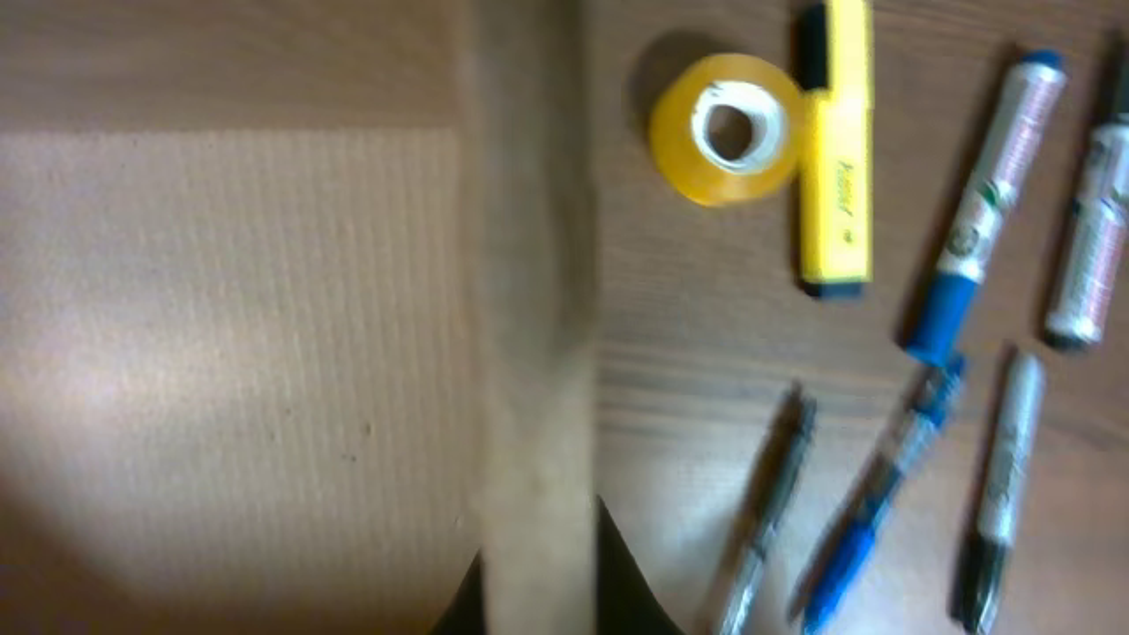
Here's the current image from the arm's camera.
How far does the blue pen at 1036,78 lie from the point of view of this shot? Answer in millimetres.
240
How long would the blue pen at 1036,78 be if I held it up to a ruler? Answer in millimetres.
140
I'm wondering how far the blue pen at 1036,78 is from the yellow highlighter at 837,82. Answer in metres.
0.095
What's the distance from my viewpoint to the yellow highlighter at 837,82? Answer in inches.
8.8
